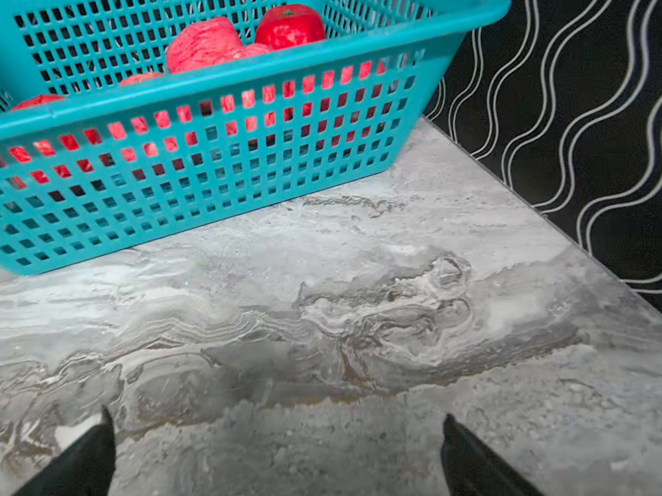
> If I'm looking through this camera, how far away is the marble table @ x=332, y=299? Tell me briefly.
Its depth is about 193 millimeters.
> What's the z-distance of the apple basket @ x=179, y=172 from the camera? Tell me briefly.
Its depth is about 181 millimeters.
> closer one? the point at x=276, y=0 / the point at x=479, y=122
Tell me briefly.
I'd say the point at x=479, y=122.
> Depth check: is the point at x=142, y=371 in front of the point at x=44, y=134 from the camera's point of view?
Nope.
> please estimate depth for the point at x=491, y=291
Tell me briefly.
Around 203 millimeters.
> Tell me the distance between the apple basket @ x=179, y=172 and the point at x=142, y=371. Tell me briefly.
Just about 104 millimeters.
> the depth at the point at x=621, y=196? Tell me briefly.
Looks like 216 millimeters.
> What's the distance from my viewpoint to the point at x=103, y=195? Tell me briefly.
About 170 millimeters from the camera.
